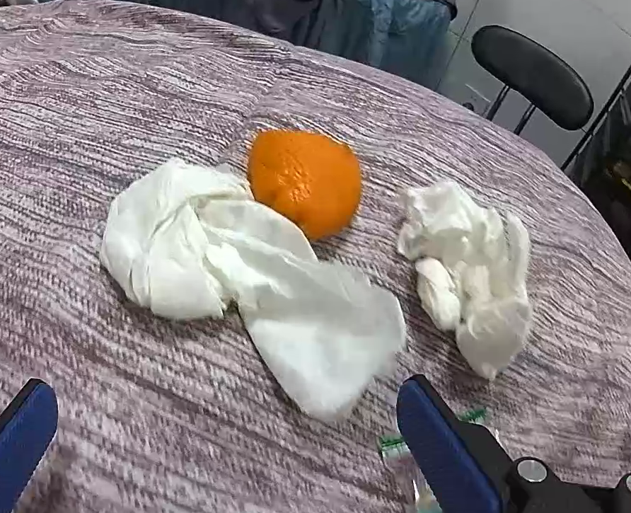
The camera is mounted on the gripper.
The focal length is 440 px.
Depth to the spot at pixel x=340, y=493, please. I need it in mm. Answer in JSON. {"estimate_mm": 155}
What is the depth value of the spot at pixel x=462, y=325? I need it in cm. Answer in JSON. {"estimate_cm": 18.4}
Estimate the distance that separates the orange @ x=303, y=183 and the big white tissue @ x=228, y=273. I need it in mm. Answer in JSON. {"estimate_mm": 55}
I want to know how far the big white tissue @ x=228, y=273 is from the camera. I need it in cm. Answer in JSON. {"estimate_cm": 15.3}
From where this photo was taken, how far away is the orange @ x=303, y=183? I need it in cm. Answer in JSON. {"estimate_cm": 18.3}
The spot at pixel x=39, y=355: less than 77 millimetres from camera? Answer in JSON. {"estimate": false}
